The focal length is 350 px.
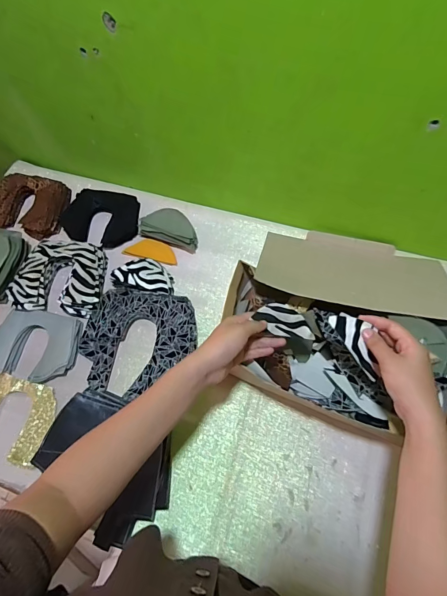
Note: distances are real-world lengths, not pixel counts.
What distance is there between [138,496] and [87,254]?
1.356 ft

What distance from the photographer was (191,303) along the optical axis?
2.041 ft

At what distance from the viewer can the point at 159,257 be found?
2.228 ft

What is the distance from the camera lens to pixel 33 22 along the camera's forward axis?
1.587 ft

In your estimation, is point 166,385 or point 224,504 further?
point 224,504

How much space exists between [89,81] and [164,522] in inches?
27.36

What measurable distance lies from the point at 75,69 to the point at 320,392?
2.106ft

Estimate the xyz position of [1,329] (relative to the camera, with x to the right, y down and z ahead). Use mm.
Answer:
(-401, 56, 602)

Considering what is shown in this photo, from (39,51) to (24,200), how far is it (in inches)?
12.19

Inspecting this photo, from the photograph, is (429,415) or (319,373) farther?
(319,373)

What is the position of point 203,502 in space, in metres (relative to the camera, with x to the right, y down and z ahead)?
(-0.031, 0.296, 0.515)

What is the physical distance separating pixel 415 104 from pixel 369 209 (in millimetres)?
199

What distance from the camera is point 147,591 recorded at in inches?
9.90

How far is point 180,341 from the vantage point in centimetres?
59.0

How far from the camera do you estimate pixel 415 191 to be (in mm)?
561

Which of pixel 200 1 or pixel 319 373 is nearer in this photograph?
pixel 200 1

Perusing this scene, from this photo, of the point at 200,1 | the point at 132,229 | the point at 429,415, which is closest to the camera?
the point at 429,415

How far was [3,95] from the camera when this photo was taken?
2.042ft

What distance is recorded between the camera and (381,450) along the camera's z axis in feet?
1.78

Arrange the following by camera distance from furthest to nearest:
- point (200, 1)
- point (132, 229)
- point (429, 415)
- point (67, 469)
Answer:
point (132, 229)
point (200, 1)
point (429, 415)
point (67, 469)

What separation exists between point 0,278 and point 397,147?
68.7cm

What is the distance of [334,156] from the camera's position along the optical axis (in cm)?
55.4

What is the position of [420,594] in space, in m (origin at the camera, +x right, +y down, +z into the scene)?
(0.165, 0.250, 0.317)
